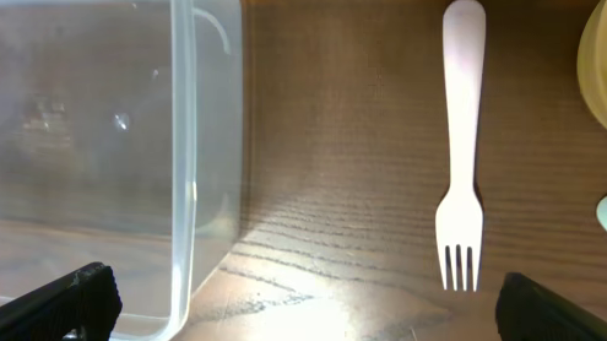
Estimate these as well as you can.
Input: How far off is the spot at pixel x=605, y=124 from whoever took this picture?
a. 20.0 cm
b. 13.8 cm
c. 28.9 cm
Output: a.
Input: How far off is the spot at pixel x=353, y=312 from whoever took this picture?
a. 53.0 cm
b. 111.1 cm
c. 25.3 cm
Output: c.
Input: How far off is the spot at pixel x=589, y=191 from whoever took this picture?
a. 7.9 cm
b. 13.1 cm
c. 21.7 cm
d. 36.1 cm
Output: c.
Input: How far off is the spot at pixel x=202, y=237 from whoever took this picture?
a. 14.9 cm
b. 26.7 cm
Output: b.
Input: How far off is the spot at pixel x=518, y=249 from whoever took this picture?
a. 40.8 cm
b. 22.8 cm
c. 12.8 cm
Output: b.
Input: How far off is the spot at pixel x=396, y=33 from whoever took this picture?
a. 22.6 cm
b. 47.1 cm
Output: a.
